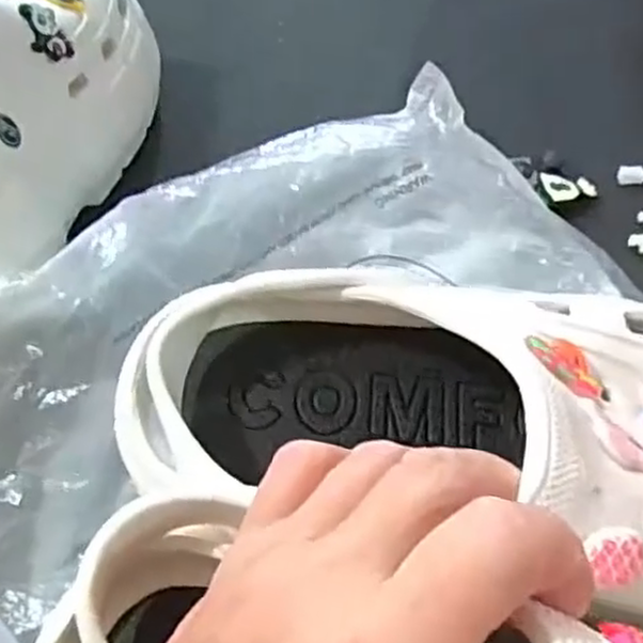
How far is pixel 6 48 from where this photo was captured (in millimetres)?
350

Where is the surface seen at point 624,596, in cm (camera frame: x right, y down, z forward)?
(8.0, 7.2, 22.1)

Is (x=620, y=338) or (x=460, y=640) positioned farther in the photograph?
(x=620, y=338)

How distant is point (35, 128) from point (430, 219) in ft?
0.640

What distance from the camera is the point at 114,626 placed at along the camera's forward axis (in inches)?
9.07

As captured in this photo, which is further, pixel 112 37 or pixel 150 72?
pixel 150 72

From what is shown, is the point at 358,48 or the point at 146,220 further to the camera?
the point at 358,48

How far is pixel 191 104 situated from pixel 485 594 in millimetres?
393

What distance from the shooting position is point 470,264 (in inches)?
14.55

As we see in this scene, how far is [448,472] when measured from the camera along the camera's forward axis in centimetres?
18.7

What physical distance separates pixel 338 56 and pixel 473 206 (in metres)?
0.191

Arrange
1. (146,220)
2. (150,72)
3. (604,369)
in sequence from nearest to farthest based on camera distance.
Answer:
(604,369) < (146,220) < (150,72)

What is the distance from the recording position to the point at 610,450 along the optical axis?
240mm

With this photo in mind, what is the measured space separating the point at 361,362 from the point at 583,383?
73 millimetres

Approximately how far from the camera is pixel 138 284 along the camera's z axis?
32.5 cm

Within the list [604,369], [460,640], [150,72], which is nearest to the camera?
[460,640]

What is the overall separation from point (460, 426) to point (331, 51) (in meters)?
0.340

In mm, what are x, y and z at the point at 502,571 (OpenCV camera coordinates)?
(34, 47, 155)

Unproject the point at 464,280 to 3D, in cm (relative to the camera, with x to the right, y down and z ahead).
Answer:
(6.2, -1.8, 35.3)

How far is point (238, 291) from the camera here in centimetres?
26.3

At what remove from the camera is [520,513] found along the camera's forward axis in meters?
0.161

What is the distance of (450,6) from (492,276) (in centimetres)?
27.8

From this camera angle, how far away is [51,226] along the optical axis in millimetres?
384
